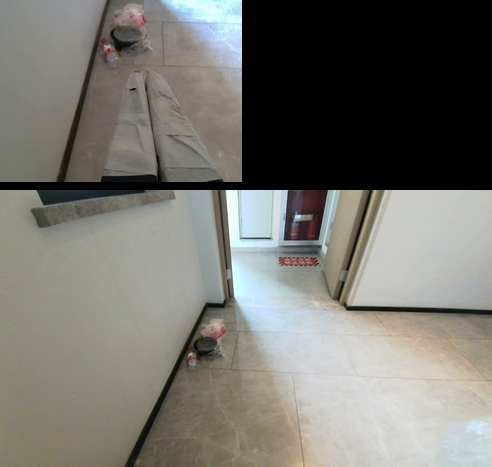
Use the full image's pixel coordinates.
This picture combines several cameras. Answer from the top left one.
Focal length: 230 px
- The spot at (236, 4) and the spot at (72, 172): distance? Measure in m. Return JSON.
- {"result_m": 1.484}
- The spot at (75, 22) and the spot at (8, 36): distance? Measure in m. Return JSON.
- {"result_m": 0.453}
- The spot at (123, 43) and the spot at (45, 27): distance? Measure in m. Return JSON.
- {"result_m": 0.593}
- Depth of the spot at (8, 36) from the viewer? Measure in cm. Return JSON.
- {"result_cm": 45.1}
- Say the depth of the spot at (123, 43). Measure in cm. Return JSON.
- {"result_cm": 116.0}
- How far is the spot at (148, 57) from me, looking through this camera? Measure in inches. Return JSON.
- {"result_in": 46.4}
